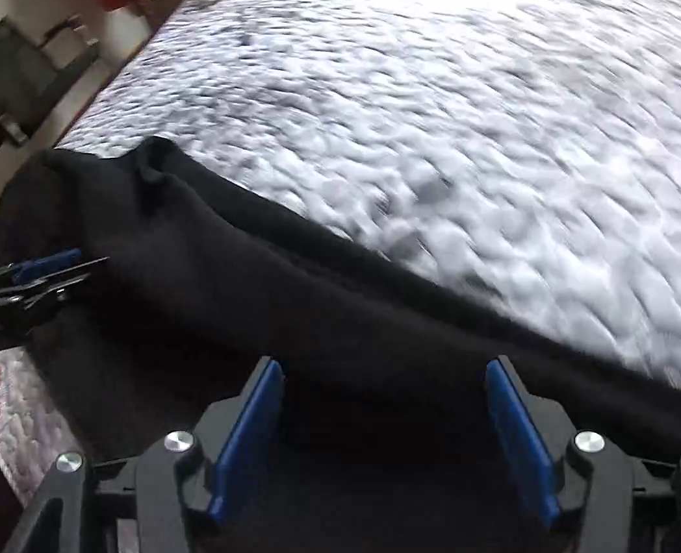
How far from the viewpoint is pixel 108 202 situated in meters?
0.265

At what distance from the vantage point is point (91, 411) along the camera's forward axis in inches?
8.22

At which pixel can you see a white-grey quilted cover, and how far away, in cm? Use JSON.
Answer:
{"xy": [578, 134], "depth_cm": 18.9}

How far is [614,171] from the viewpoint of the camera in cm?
17.1

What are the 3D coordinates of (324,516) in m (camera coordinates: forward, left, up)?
(0.146, 0.009, -0.100)

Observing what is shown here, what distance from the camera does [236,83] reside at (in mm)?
347

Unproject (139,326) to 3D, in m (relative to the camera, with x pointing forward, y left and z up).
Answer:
(0.224, 0.125, -0.031)

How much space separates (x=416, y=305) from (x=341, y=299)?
0.109 ft

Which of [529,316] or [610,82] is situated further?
[610,82]

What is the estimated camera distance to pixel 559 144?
0.192m

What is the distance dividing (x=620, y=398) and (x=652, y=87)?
20.9 centimetres

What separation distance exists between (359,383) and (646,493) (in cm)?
12.0

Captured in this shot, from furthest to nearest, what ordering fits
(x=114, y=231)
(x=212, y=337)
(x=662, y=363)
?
1. (x=114, y=231)
2. (x=212, y=337)
3. (x=662, y=363)

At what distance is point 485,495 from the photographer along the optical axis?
0.133m

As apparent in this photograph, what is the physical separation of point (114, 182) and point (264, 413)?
258 millimetres

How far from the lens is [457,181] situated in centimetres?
20.5

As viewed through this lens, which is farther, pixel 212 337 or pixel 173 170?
pixel 173 170

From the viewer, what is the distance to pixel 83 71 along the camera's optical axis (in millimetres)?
1251
